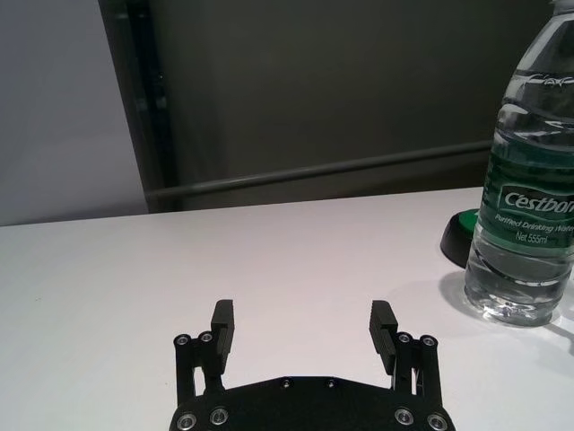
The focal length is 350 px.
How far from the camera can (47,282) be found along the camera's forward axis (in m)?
0.354

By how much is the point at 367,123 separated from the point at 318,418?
34.43 inches

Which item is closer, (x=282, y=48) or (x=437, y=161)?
(x=282, y=48)

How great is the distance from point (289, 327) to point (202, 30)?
2.238 ft

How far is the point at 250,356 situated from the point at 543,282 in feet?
0.668

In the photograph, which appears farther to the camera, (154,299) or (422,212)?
(422,212)

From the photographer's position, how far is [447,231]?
13.45 inches

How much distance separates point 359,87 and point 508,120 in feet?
2.247

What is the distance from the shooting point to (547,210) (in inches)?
8.30

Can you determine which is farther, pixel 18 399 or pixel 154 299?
pixel 154 299

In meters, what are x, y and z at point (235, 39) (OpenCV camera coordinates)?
(-0.105, -0.378, 0.751)

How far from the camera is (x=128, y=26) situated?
0.667 metres

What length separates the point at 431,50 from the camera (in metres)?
0.846

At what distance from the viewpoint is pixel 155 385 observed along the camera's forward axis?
0.232 metres

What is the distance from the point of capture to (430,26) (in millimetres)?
822

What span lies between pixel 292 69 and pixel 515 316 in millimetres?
702

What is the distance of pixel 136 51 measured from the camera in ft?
2.390

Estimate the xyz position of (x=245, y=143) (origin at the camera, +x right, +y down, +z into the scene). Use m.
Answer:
(-0.094, -0.174, 0.855)

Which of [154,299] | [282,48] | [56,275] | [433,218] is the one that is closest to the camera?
[154,299]

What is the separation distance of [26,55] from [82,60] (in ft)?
0.197

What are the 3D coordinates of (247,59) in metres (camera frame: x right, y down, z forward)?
(-0.082, -0.343, 0.774)

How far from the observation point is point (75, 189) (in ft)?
1.633

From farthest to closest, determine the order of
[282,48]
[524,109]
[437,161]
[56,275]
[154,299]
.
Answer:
[437,161]
[282,48]
[56,275]
[154,299]
[524,109]
